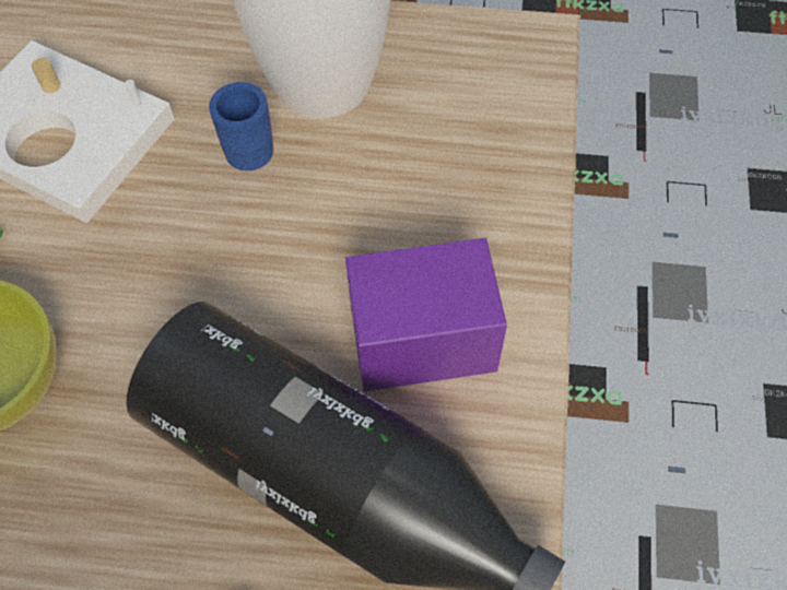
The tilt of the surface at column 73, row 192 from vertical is 90°.
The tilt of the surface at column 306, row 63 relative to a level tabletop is 83°.
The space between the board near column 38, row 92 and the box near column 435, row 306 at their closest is 6.1 inches.
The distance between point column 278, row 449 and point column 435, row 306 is 3.8 inches.
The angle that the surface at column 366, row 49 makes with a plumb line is 8°.
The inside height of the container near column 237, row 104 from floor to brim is 1.5 inches.
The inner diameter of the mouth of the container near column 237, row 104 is 0.9 inches.
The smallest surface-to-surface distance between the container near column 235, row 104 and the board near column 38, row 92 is 1.4 inches.
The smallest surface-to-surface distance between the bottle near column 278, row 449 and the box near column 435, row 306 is 0.5 inches.
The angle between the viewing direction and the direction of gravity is 29°.
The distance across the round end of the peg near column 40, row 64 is 0.4 inches.
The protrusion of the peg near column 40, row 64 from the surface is 0.7 inches.
